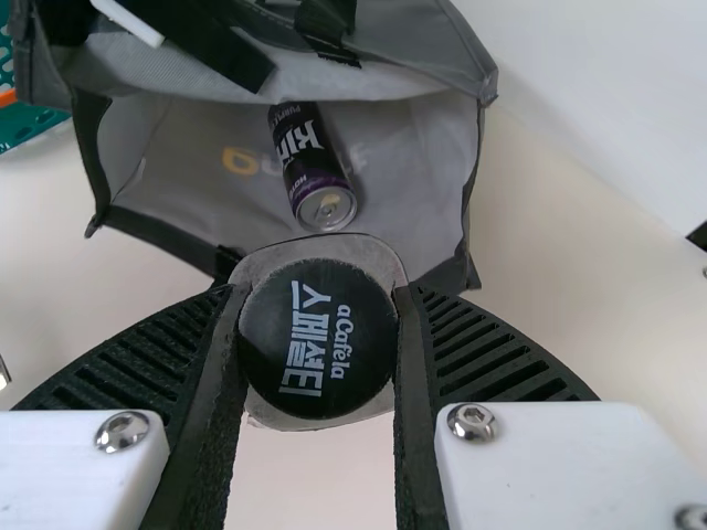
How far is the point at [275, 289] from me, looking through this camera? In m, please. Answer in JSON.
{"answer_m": 0.098}
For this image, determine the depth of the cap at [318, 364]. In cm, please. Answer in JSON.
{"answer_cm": 9.7}
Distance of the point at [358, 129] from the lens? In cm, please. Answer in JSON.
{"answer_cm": 43.6}
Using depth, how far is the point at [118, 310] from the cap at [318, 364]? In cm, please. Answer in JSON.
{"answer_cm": 36.6}
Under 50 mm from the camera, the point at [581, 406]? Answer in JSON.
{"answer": false}
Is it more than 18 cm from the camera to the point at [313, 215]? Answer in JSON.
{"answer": true}
